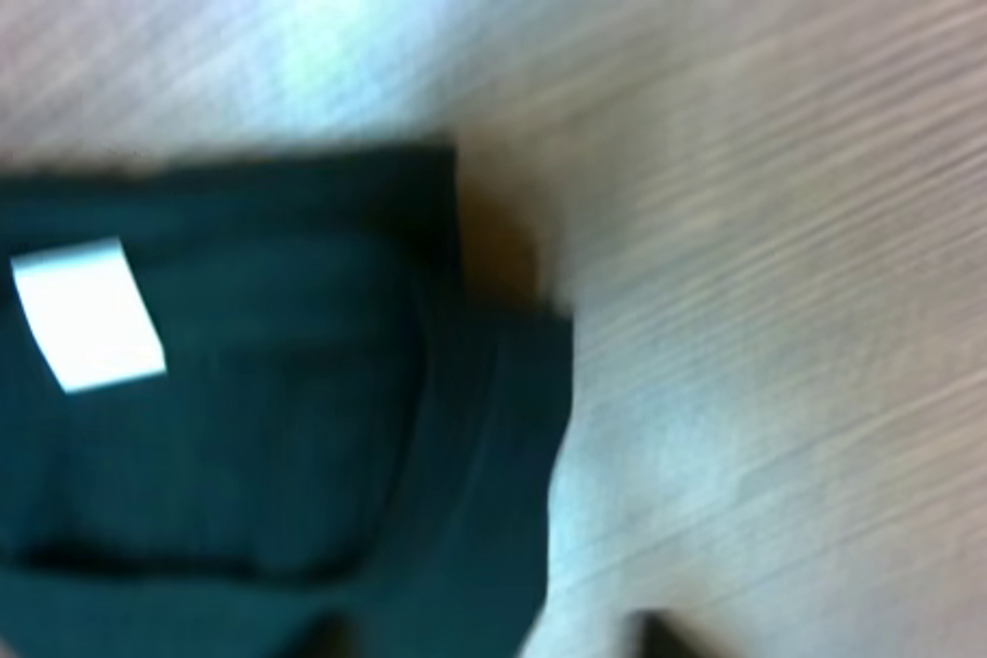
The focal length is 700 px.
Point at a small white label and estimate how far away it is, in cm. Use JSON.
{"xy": [76, 288], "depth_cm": 20.9}
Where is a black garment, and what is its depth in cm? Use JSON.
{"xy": [293, 483], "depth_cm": 23.3}
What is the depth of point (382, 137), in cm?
20.7
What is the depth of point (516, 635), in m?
0.284
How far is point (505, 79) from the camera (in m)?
0.201
